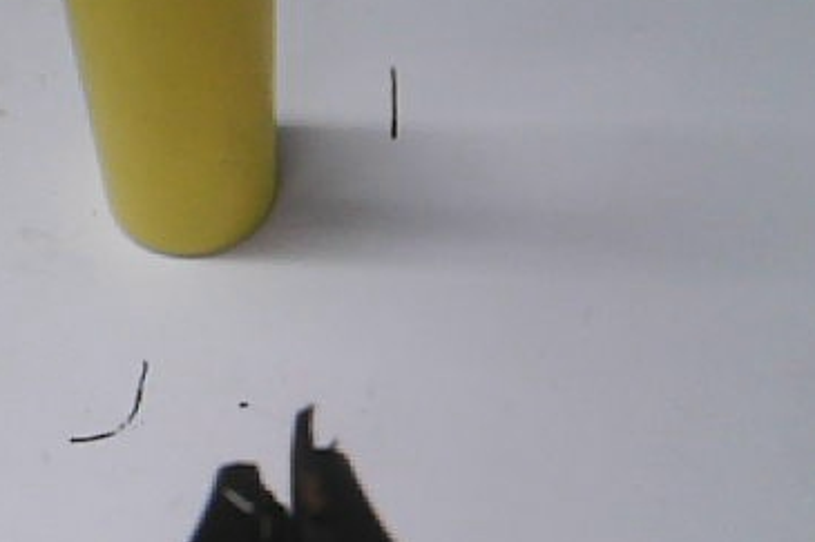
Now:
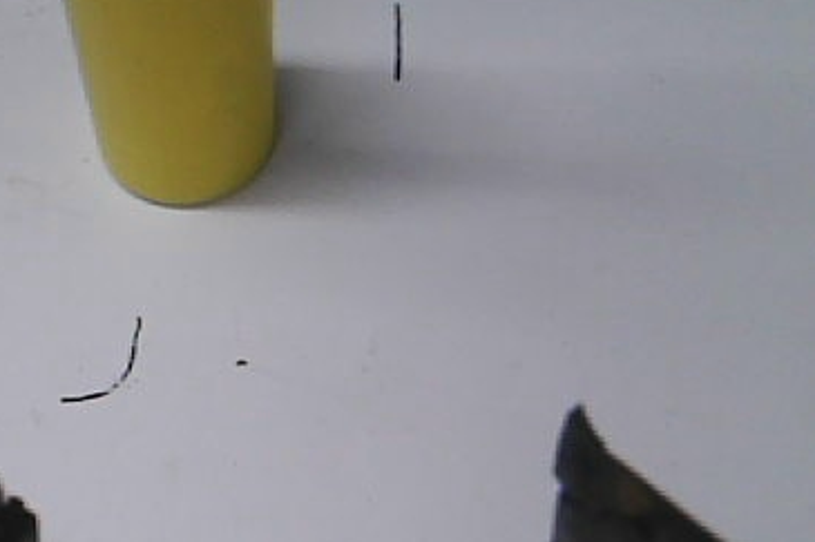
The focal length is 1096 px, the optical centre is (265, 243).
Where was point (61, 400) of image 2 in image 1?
[69, 440]
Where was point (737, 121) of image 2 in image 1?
[716, 178]
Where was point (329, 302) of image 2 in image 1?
[327, 348]
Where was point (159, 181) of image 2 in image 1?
[165, 233]
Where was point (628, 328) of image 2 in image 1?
[614, 374]
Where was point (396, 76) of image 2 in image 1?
[392, 135]
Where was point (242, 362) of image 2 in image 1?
[244, 404]
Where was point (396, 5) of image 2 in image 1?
[392, 68]
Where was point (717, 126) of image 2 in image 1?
[697, 182]
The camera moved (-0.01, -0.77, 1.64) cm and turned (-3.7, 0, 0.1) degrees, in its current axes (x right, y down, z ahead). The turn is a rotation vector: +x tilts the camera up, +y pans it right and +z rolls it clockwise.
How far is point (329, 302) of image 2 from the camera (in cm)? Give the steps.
In image 1: (327, 348)
Lens distortion: small
With the camera's turn undone = (327, 348) rotated by (3.7, 0, -0.1) degrees = (327, 277)
Disparity in y = 277 - 302 = -25 px
Pixels from centre = 277 - 243 = 34 px
Depth = (focal length * move down - pixels from centre * move ahead) / disparity = (1096 * (-0.77) - 34 * 1.64) / (-25) = (-843.92 - 55.76) / (-25) = -899.68 / (-25) = 36.0 cm
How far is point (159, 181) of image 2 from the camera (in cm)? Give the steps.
In image 1: (165, 233)
Lens distortion: small
With the camera's turn undone = (165, 233) rotated by (3.7, 0, -0.1) degrees = (165, 162)
Disparity in y = 162 - 181 = -19 px
Pixels from centre = 162 - 243 = -81 px
Depth = (focal length * move down - pixels from centre * move ahead) / disparity = (1096 * (-0.77) - (-81) * 1.64) / (-19) = (-843.92 - (-132.84)) / (-19) = -711.08 / (-19) = 37.4 cm
